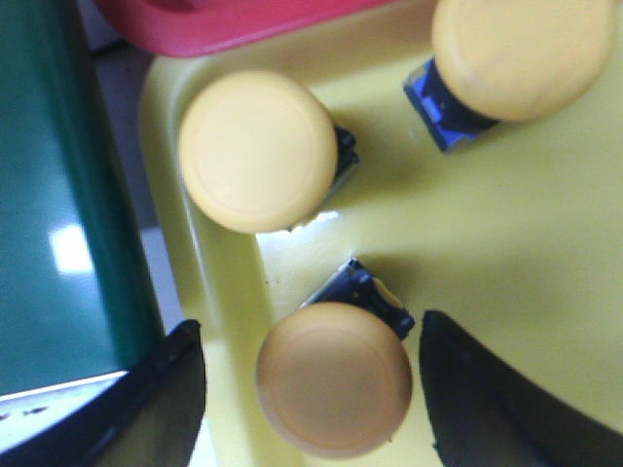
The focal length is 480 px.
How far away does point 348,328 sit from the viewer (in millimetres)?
112

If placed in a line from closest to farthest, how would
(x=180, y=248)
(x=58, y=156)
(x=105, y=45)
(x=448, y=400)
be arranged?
1. (x=448, y=400)
2. (x=58, y=156)
3. (x=180, y=248)
4. (x=105, y=45)

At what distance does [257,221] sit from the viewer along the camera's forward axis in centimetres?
11.5

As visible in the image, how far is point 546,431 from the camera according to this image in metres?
0.067

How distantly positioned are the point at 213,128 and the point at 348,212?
0.085m

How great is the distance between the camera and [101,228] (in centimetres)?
13.0

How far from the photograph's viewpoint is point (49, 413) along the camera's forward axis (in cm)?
14.4

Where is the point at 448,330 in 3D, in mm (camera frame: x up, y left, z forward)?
(-23, -30, 102)

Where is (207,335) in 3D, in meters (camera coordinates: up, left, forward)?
(-0.039, 0.035, 0.167)

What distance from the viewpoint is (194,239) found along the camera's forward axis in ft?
0.545

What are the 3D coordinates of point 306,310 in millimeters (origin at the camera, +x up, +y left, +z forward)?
(-21, 1, 116)

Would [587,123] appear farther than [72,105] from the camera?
Yes

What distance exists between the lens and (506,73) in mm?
106

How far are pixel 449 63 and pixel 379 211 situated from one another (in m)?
0.084

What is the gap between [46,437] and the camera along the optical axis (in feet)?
0.227

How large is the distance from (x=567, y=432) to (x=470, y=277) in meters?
0.119

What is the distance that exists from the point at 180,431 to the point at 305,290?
102 mm

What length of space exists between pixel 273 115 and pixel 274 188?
1.7 centimetres

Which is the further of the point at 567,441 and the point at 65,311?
the point at 65,311

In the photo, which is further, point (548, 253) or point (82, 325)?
point (548, 253)

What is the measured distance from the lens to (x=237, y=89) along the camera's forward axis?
0.369 feet

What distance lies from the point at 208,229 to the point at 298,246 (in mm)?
38

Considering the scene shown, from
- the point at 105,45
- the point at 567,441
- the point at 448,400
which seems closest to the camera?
the point at 567,441
